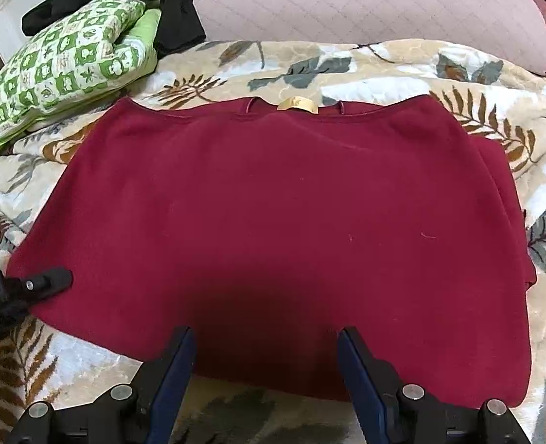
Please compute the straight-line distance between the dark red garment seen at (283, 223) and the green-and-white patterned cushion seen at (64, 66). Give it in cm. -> approximately 45.9 centimetres
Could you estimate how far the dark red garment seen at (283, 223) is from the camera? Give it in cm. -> approximately 18.7 centimetres
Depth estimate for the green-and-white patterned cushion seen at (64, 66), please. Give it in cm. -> approximately 35.3 centimetres
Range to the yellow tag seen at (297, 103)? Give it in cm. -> approximately 29.7 centimetres
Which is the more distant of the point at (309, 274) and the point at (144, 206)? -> the point at (144, 206)
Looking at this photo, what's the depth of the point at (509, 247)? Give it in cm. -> approximately 15.2 centimetres
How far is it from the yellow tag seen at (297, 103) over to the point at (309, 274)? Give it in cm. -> approximately 20.1 centimetres
